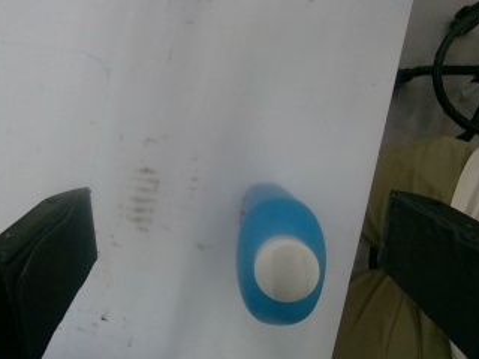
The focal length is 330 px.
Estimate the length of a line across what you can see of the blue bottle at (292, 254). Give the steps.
Actual span: about 4.9 cm
Edge pixels: (237, 254), (324, 254)
Span in pixels = 324 - 237 = 87 px
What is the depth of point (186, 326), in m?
0.367
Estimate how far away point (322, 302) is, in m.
0.349
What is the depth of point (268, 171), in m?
0.351
